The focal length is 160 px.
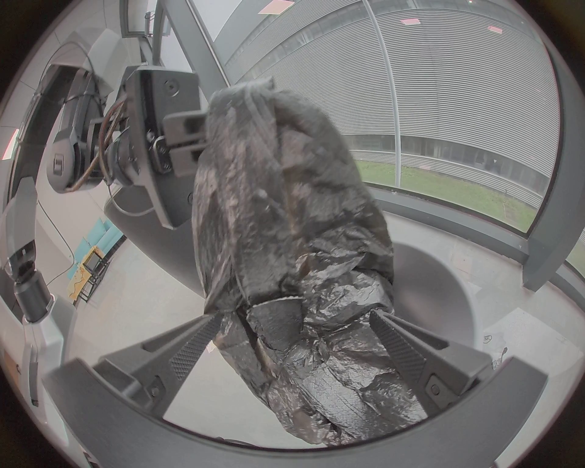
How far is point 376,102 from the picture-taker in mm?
386

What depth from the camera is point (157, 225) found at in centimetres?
21.4

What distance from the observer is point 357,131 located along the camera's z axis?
1.659 ft

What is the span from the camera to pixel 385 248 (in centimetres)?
11.5

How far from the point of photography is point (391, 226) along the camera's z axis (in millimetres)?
466
